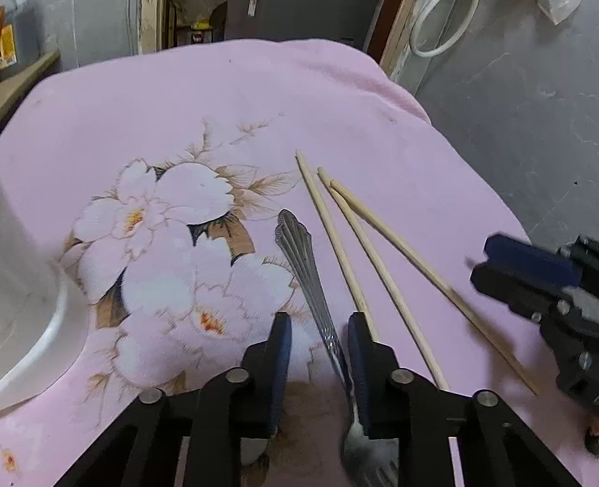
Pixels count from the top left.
Query: Is the fork seen at column 301, row 255 further away from the camera than the pink cloth seen at column 230, row 85? Answer yes or no.
Result: no
Query: How much distance separates the camera from the spot at column 210, row 104? A rough figure will do. Don't use digits.
Result: twenty-two centimetres
Query: Depth order question: does the spot at column 195, row 213 come after the spot at column 199, row 277 going away from the camera? Answer yes or no.
Result: yes
Query: Guess how far the spot at column 170, row 335 is from the lens. A rough figure will do. Don't use digits.
Result: eleven centimetres
Query: What is the distance between the camera and the spot at column 293, row 467? A rough figure will do. Don't use digits.
Result: nine centimetres
Query: Range to the spot at column 474, row 273? A rough figure will do. Don't use digits.
Result: twelve centimetres
Query: What's the depth of the spot at column 393, row 156 in this frame? A rough figure will do. Don't use digits.
Result: twenty-two centimetres
